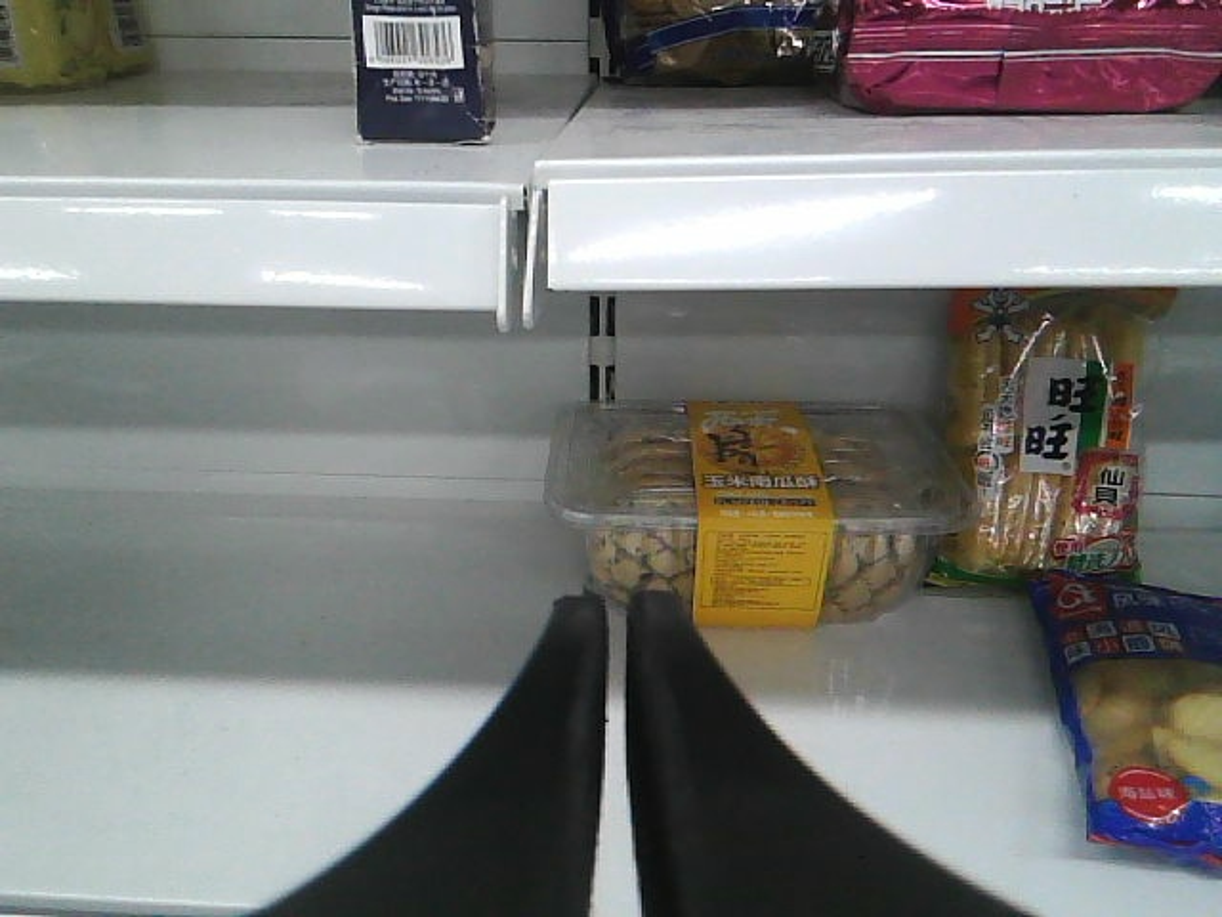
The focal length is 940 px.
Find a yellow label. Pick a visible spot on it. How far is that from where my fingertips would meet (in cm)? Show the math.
Where the fingertips would meet: pixel (610, 664), depth ≈ 12.0 cm
Yellow label: pixel (755, 505), depth ≈ 52.6 cm
Ahead = object depth - fingertip depth = 52.6 - 12.0 = 40.6 cm
Right of the fingertips ≈ 8.1 cm
Down from the fingertips ≈ 1.3 cm
Total distance = sqrt(ahead^2 + right^2 + down^2) = sqrt(40.6^2 + 8.1^2 + 1.3^2) = 41.4 cm
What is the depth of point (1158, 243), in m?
0.246
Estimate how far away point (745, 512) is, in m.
0.523
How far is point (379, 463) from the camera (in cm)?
70.7
